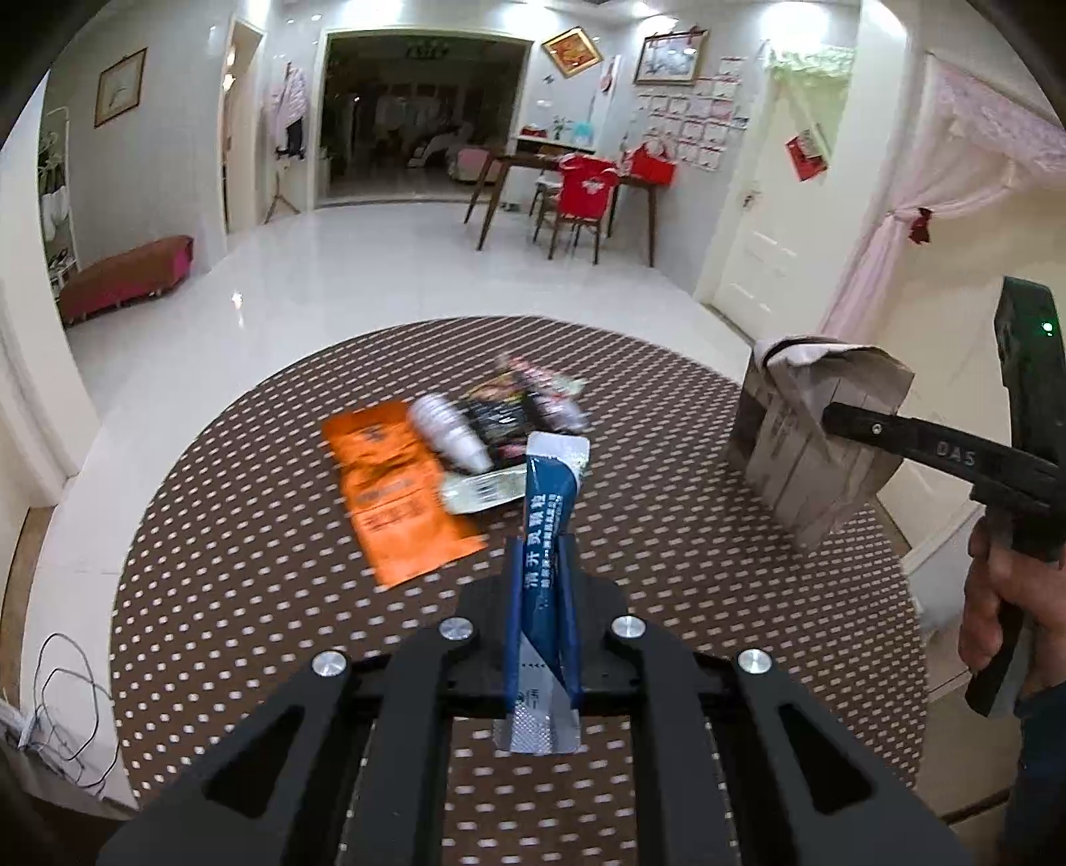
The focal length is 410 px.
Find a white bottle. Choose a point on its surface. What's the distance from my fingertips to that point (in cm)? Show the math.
Where the fingertips would meet: pixel (536, 554), depth ≈ 13.1 cm
White bottle: pixel (446, 433), depth ≈ 24.1 cm
Ahead = object depth − fingertip depth = 24.1 − 13.1 = 11.0 cm
Right of the fingertips ≈ -5.4 cm
Down from the fingertips ≈ -4.3 cm
Straight-line distance = √(ahead² + right² + down²) = √(11.0² + (-5.4)² + (-4.3)²) = 13.0 cm
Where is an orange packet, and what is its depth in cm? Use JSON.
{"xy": [393, 493], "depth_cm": 21.9}
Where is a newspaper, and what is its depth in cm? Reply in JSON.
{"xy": [799, 453], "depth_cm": 23.2}
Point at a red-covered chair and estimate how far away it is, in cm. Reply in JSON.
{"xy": [585, 194], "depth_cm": 241.1}
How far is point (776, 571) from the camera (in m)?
0.230
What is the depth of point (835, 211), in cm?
118.5
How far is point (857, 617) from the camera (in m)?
0.205
